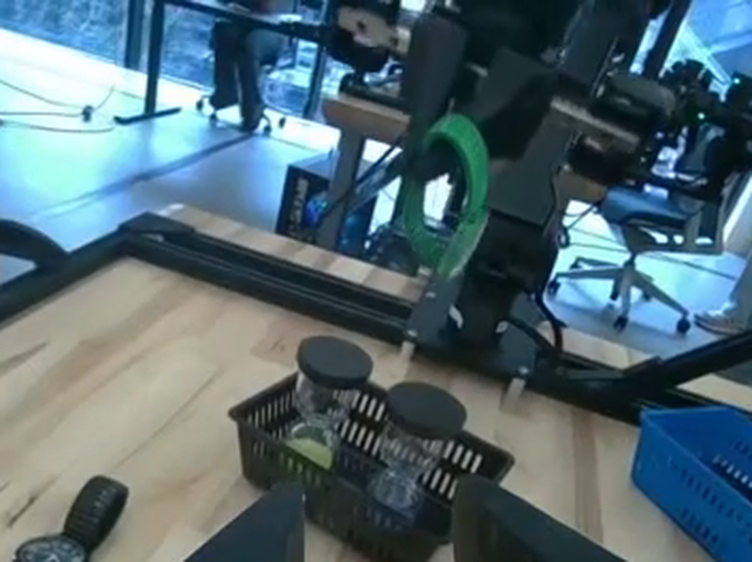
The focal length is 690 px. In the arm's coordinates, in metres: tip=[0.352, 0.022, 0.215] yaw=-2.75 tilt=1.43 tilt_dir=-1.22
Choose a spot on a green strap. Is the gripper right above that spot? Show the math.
Green strap: at (442, 254)
Where the gripper would land: below the image
Error right in the image ~ 0.061 m
Error up in the image ~ 0.264 m
Image right, in the arm's axes = (cos(yaw), sin(yaw)) = (cos(-2.75), sin(-2.75)) = (-0.924, -0.382)
Image up, in the arm's axes = (-sin(yaw), cos(yaw)) = (0.382, -0.924)
Move = error right * image right + error up * image up = 0.061 * (-0.924, -0.382) + 0.264 * (0.382, -0.924) = (0.044, -0.267) m
Goal = tip + move = (0.352, 0.022) + (0.044, -0.267) = (0.396, -0.245) m
Length of the move = sqrt(0.044**2 + (-0.267)**2) = 0.271 m
Lined up (within 0.02 m)? 0.271 >= 0.02, so no
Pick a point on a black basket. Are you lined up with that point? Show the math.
Black basket: at (395, 539)
Where the gripper would land: below the image
Error right in the image ~ 0.074 m
Error up in the image ~ 0.217 m
Image right, in the arm's axes = (cos(yaw), sin(yaw)) = (cos(-2.75), sin(-2.75)) = (-0.924, -0.382)
Image up, in the arm's axes = (-sin(yaw), cos(yaw)) = (0.382, -0.924)
Move = error right * image right + error up * image up = 0.074 * (-0.924, -0.382) + 0.217 * (0.382, -0.924) = (0.015, -0.229) m
Goal = tip + move = (0.352, 0.022) + (0.015, -0.229) = (0.367, -0.207) m
Length of the move = sqrt(0.015**2 + (-0.229)**2) = 0.229 m
Lined up (within 0.02 m)? 0.229 >= 0.02, so no
